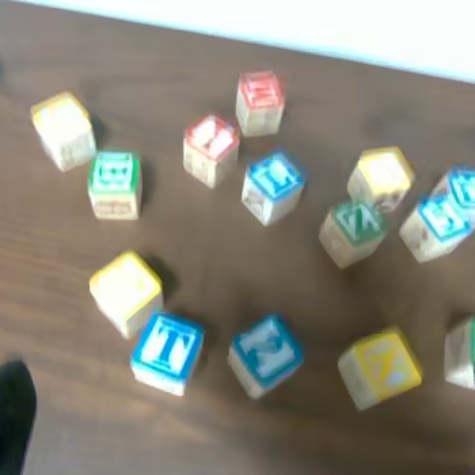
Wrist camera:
If I wanted my jaws lined up with the pineapple-marked cube located at (125, 284), how far would I slide sideways? Reply in plain English. Just about 6.9 cm left.
If I wanted my jaws lined up with the green-R wooden cube located at (117, 171), how far would I slide sideways? Reply in plain English. Just about 8.5 cm left.
If I wanted my jaws lined up with the yellow cube located at (379, 367), how far would I slide sideways? Reply in plain English. Just about 7.1 cm right.
Give the along-axis distance from the fingertip plane to the pineapple-marked cube located at (125, 284). Reply in plain English. Around 14.0 cm forward.
how far till the fingertips are even with the green-R wooden cube located at (117, 171)
Reply in plain English. That'd be 20.4 cm.
would 30 cm of forward travel leave the gripper short of the yellow cube located at (379, 367) nope
